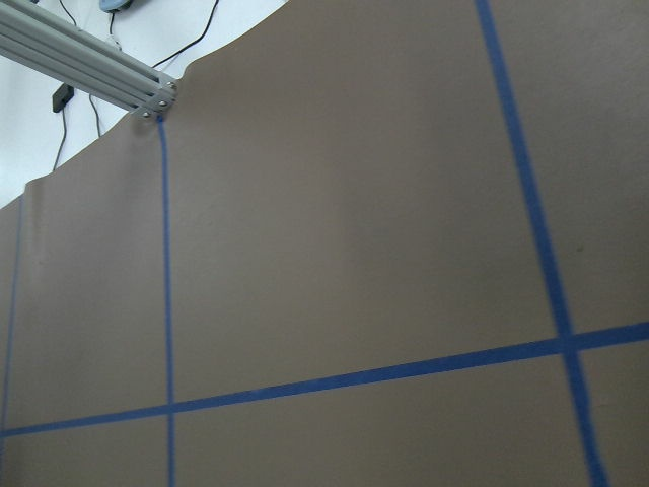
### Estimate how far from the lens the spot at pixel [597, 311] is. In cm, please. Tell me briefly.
Close to 29.4 cm.

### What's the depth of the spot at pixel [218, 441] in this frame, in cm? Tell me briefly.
It's 45.5 cm away.

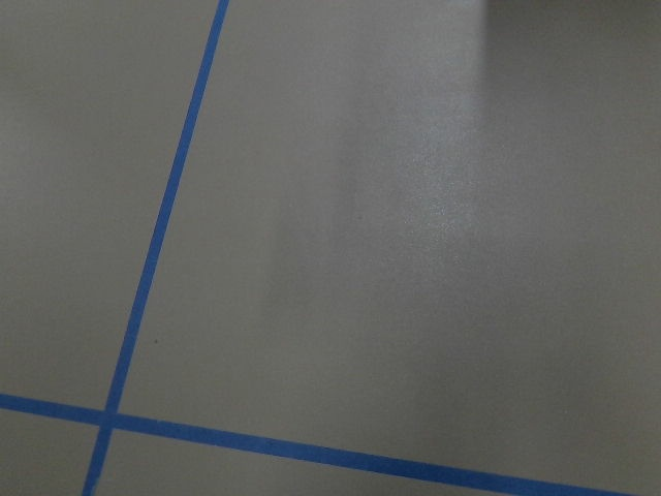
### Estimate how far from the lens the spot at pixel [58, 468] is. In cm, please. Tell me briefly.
Close to 32.7 cm.

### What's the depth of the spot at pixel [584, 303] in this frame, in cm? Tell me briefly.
It's 31.4 cm away.

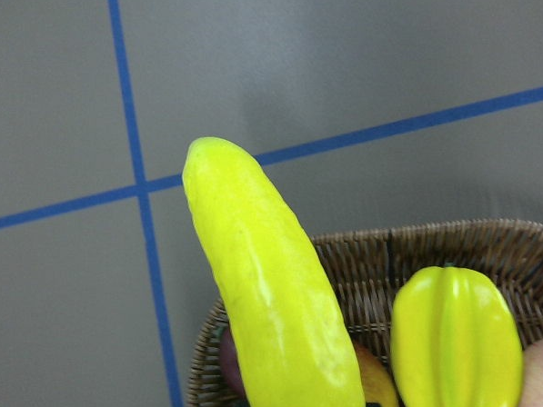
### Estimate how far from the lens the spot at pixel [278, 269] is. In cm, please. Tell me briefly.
Close to 14.7 cm.

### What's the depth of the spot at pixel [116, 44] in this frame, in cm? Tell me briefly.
It's 38.0 cm away.

